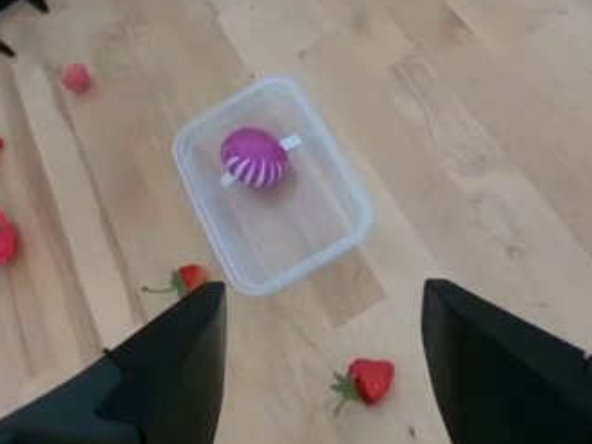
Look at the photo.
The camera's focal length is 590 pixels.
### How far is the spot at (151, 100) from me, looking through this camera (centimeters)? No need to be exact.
59 cm

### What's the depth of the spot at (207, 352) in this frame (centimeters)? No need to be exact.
8 cm

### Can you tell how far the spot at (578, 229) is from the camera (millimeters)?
441 mm

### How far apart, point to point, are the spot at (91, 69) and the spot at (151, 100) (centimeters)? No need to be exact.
10 cm

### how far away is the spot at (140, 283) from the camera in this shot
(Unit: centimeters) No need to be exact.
52 cm

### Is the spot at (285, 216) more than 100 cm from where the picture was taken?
no

